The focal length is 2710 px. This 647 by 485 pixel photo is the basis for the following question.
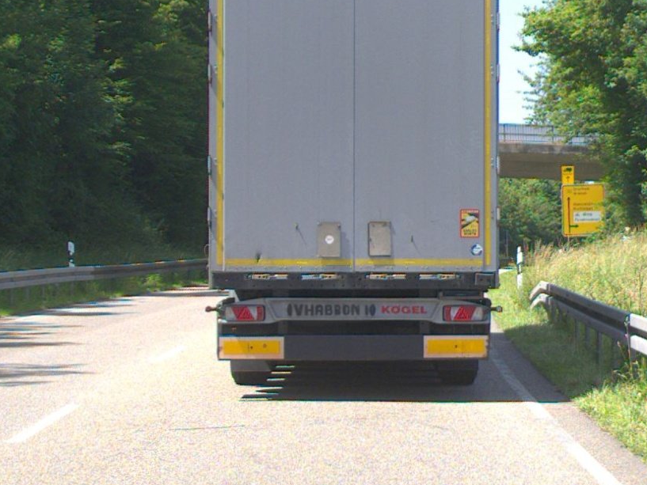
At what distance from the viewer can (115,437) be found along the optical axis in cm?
1940

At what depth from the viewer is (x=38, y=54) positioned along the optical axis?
67562 millimetres

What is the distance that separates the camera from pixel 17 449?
1866 centimetres

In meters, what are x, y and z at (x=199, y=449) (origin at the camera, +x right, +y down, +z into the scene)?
(-0.85, 1.42, 18.64)

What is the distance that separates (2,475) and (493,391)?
9.61 metres

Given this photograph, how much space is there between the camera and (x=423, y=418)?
21.5 metres

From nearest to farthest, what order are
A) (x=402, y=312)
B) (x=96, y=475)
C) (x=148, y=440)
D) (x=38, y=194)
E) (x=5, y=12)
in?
(x=96, y=475) → (x=148, y=440) → (x=402, y=312) → (x=5, y=12) → (x=38, y=194)

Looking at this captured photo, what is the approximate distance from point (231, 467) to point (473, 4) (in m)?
6.99

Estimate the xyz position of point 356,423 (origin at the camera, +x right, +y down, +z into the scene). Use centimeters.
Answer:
(26, 140, 2110)

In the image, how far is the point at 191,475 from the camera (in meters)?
16.7

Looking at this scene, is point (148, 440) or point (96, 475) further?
point (148, 440)

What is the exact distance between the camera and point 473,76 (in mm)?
23007

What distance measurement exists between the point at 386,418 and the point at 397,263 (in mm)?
2029

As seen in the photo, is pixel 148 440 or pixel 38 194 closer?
pixel 148 440

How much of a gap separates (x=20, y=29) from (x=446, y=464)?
2332 inches

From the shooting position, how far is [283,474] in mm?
16750

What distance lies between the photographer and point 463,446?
19.0m

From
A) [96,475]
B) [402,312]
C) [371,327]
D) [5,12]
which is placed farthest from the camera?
[5,12]

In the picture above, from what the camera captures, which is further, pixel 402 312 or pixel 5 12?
pixel 5 12

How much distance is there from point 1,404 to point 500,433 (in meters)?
5.07

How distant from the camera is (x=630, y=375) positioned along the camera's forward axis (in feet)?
84.0

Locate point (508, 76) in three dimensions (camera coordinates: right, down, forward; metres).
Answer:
(1.55, -1.38, 22.70)

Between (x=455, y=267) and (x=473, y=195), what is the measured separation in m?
0.64
